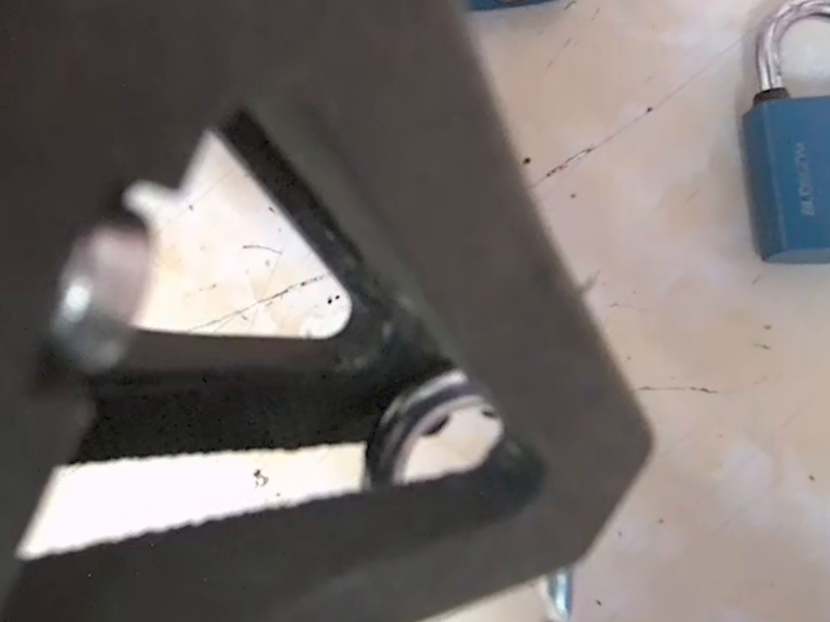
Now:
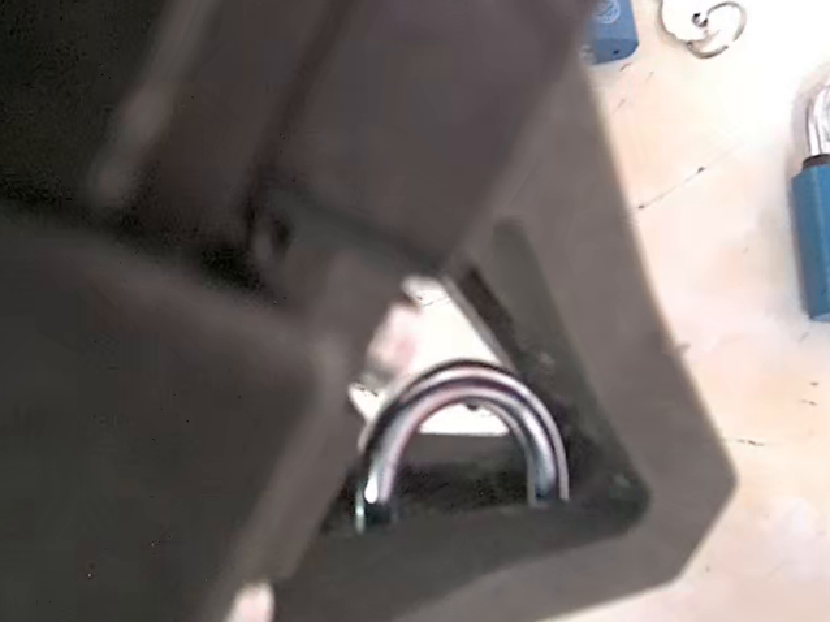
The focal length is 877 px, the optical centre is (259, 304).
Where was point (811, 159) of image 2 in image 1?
[761, 94]
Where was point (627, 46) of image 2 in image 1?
out of view
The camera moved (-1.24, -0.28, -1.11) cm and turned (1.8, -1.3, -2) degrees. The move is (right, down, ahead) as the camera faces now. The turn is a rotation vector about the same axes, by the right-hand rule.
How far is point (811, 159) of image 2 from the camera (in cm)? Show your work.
In image 1: (761, 94)
Lens distortion: small, but non-square pixels can throw off triangulation
Estimated depth ~ 24.3 cm
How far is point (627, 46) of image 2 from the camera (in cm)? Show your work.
In image 1: out of view, so can't triangulate
Estimated depth ~ 25.4 cm
